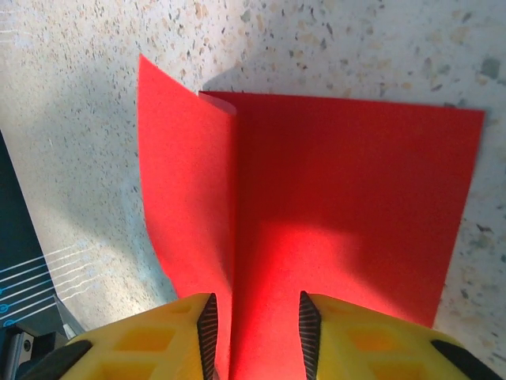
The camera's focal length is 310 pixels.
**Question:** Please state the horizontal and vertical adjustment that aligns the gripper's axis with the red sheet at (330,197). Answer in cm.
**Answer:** 2.2 cm right, then 2.9 cm up.

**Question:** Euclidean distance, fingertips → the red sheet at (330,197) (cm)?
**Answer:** 4.0 cm.

